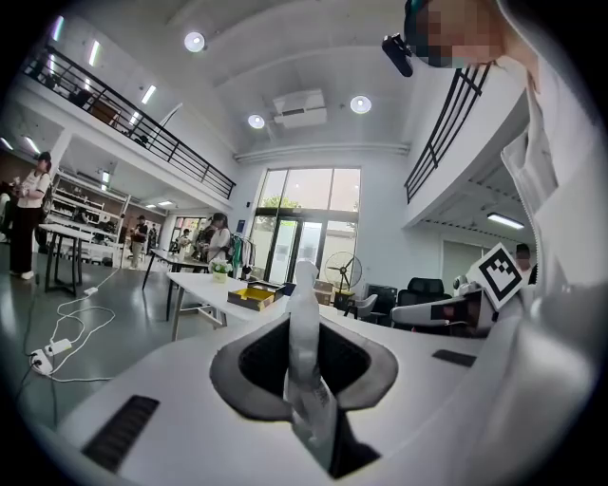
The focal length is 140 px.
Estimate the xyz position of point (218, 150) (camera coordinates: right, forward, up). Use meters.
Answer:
(-2.984, 4.246, 3.357)

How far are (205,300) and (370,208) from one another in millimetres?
4107

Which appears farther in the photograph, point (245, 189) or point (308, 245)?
point (245, 189)

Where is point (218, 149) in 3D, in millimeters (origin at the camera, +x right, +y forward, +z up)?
(-2990, 4244, 3398)

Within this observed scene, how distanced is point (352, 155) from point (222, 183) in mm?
4706

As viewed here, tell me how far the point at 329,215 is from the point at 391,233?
5.944ft

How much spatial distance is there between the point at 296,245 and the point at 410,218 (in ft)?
10.14

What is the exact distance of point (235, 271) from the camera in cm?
424.9

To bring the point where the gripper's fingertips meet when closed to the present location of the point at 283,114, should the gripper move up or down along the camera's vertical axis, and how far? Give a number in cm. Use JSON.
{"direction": "up", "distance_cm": 343.9}

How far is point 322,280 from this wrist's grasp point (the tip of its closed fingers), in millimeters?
3897

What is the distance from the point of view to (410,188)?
3.12 meters

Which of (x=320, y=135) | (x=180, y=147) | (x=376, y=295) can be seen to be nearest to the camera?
(x=376, y=295)

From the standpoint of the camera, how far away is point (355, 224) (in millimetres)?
3921

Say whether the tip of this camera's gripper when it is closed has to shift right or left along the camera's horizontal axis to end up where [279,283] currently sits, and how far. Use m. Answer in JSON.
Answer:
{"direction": "left", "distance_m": 0.636}

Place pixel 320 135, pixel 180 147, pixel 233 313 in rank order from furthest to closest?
pixel 320 135 → pixel 180 147 → pixel 233 313

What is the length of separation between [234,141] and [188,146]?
77.54 inches

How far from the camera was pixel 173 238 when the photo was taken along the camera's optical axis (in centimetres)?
589.4

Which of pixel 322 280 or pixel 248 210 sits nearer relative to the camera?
pixel 322 280

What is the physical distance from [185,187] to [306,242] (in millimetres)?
3877

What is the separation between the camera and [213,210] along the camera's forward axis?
4.97 m

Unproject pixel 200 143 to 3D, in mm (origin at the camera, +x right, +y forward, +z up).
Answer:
(-3238, 3554, 3234)

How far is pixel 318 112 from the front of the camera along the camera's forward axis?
317.9 cm

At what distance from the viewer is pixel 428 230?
9.894 ft

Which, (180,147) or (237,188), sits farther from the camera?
(237,188)

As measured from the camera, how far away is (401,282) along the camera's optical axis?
3050 mm

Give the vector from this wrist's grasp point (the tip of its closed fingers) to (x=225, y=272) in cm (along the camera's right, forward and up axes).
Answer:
(-58.8, 91.8, -18.2)

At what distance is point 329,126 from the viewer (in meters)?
3.95
